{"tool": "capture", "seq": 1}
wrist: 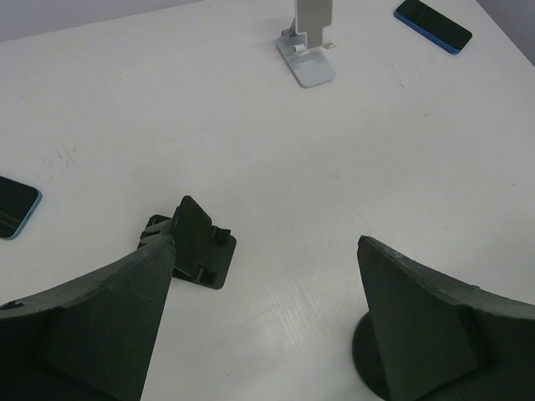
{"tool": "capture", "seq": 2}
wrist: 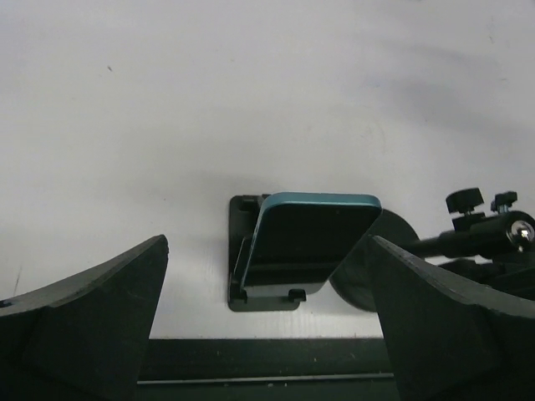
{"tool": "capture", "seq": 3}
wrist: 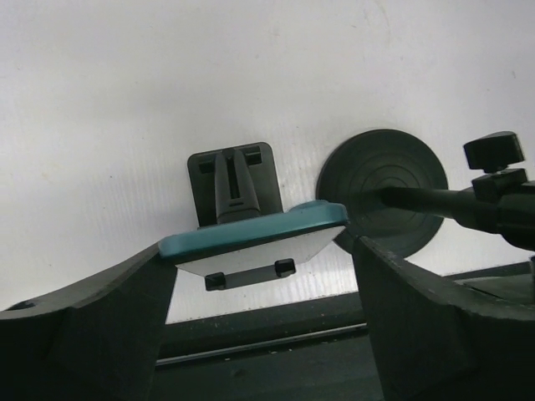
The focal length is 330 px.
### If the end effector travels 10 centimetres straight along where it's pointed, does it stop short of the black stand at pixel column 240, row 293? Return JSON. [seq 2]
{"estimate": false}

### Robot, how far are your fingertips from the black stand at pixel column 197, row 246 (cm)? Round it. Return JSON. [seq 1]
{"estimate_cm": 22}

